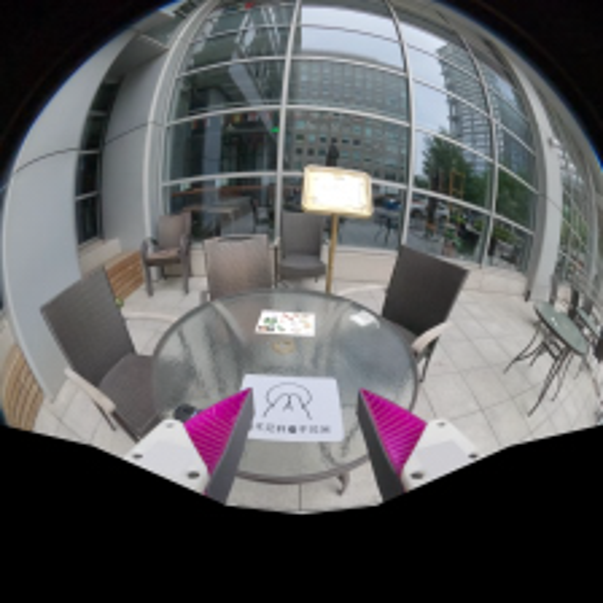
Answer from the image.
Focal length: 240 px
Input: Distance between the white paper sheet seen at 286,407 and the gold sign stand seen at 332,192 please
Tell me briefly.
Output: Looks like 123.3 centimeters.
